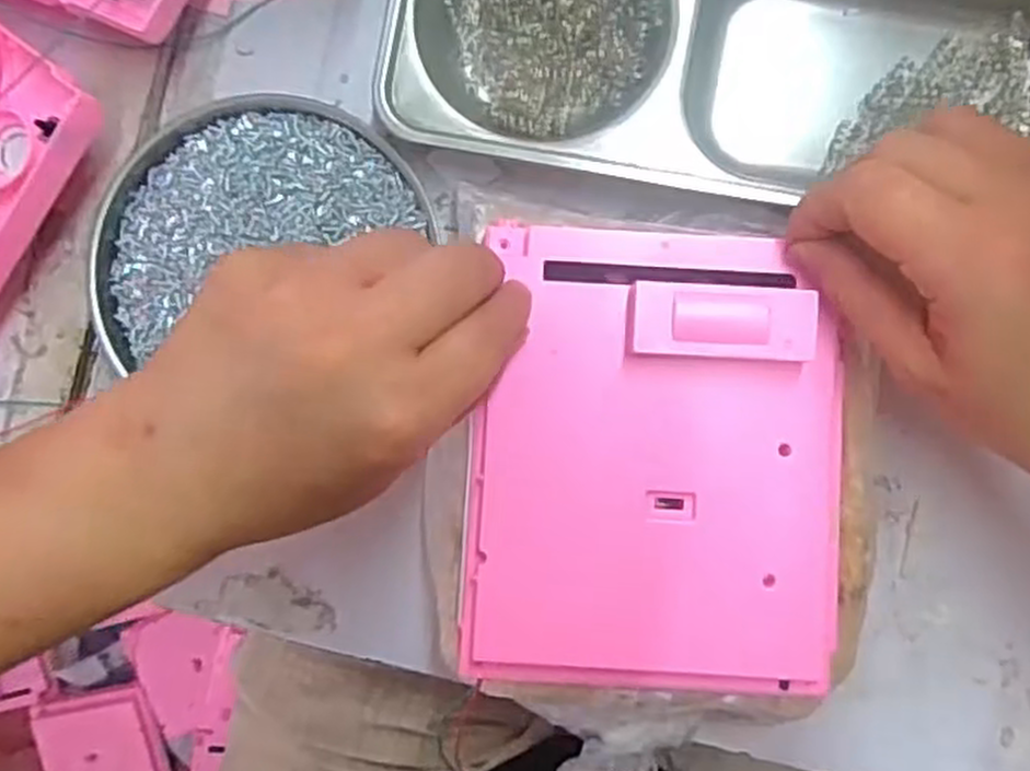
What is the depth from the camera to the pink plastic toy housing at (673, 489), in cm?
30.0
